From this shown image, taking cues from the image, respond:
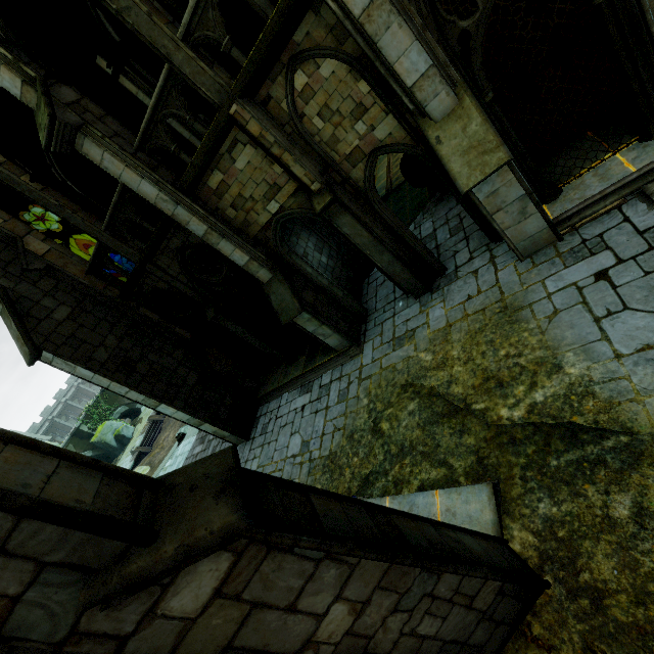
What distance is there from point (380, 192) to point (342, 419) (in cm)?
2146

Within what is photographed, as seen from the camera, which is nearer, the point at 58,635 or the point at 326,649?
the point at 58,635

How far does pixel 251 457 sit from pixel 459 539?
31.5 feet

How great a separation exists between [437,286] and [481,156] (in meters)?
3.90

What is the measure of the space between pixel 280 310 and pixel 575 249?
725cm

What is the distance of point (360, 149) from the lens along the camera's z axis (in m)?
7.21

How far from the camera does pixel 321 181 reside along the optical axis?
298 inches

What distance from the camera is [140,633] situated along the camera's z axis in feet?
7.00

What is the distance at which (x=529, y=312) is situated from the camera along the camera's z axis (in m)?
6.60

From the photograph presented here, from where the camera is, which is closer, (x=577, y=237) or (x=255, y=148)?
(x=577, y=237)

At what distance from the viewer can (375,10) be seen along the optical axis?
5152mm

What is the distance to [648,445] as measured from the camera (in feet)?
13.8

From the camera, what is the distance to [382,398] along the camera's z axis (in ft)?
28.0

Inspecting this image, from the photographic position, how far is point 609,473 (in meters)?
4.27

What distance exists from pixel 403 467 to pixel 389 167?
88.3 feet

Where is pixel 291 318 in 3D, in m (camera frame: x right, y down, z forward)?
(-1.04, -0.26, 9.66)

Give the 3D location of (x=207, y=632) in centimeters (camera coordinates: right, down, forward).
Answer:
(-85, 218, 233)

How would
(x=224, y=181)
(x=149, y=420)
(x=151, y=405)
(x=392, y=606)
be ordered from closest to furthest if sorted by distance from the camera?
(x=392, y=606) < (x=224, y=181) < (x=151, y=405) < (x=149, y=420)

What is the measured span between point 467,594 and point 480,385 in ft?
12.7

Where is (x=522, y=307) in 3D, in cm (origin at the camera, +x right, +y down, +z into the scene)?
(407, -41, 680)

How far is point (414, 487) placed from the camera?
6246 mm

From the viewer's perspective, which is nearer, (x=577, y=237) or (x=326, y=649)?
(x=326, y=649)

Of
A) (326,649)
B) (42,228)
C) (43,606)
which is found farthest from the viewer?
(42,228)
